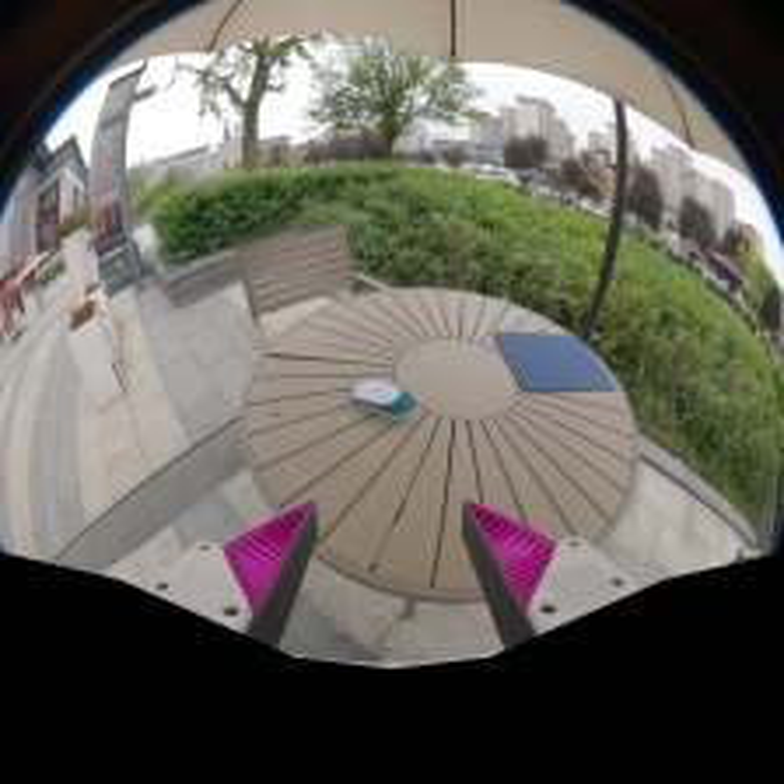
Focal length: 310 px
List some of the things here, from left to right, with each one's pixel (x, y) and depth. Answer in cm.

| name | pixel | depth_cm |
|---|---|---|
| wooden slatted chair | [292, 267] | 108.0 |
| white and teal mouse | [390, 400] | 47.0 |
| blue mouse pad | [540, 362] | 60.0 |

